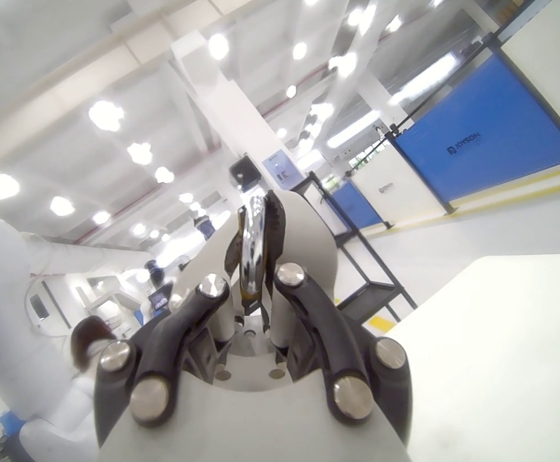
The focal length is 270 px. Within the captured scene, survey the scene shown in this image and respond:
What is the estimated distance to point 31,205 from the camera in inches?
155.35

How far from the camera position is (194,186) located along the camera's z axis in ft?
20.871

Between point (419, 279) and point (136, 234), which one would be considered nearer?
point (419, 279)

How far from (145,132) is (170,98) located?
0.738m

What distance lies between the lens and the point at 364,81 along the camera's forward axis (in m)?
5.928

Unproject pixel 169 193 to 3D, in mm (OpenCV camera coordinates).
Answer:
(-2574, -864, 5997)

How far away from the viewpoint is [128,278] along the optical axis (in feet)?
21.560

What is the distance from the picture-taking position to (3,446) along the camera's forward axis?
1.497 meters

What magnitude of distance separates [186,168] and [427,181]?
15.641 ft

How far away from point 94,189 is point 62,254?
5.407ft

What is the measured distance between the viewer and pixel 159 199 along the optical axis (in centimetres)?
602.8

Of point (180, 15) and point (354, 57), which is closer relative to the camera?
point (180, 15)

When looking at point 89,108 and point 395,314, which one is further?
point 89,108

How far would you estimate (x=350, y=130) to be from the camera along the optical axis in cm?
641.8

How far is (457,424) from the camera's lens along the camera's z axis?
0.329m

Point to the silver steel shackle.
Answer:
(253, 250)

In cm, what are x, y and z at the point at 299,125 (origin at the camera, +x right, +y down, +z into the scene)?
(44.5, -254.4, 639.8)

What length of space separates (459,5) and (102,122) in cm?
749.8
